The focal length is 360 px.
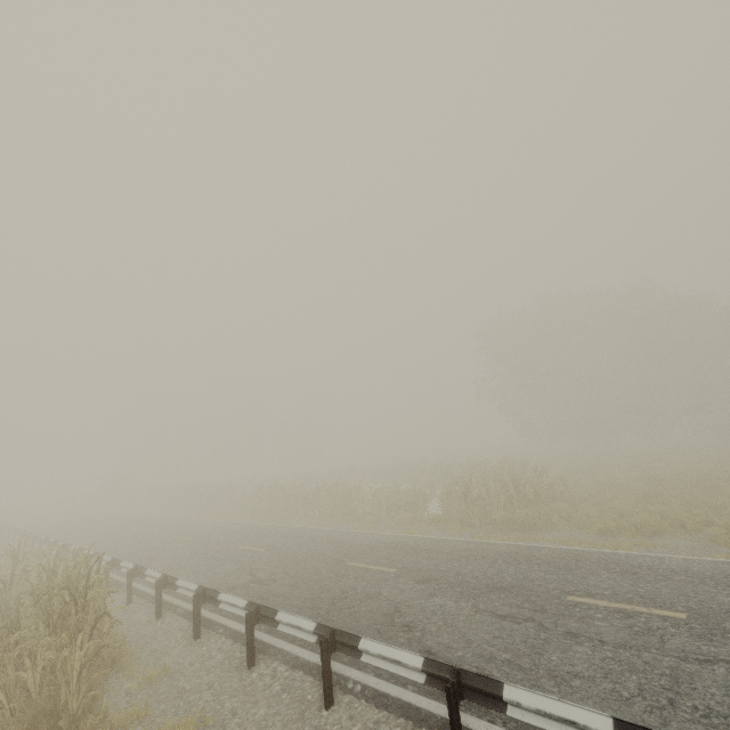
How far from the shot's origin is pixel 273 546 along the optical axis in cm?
1353

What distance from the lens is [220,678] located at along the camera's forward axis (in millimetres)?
6215

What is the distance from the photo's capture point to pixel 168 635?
799 cm

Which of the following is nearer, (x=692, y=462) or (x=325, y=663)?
(x=325, y=663)

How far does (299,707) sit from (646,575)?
23.9 feet

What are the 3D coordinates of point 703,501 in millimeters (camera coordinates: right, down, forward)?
(12653, 5100, 13656)

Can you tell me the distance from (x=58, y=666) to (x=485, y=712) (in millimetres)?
5783

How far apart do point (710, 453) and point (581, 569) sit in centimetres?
2542

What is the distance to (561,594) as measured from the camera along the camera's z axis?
7.16 meters

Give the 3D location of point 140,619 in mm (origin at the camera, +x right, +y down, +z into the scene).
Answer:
(-5512, 6270, 8977)

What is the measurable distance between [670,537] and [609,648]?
7.37 metres

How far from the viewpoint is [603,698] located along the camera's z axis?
4.48 meters

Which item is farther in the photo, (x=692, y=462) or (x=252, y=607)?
(x=692, y=462)

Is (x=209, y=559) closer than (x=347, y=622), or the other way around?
(x=347, y=622)

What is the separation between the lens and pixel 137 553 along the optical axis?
49.8 feet

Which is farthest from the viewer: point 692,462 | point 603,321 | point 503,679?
point 603,321

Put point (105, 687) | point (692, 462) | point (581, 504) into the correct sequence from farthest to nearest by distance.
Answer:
point (692, 462)
point (581, 504)
point (105, 687)

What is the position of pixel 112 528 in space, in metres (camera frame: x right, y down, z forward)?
(-15.66, 10.15, 22.62)

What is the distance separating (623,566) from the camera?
8312 millimetres
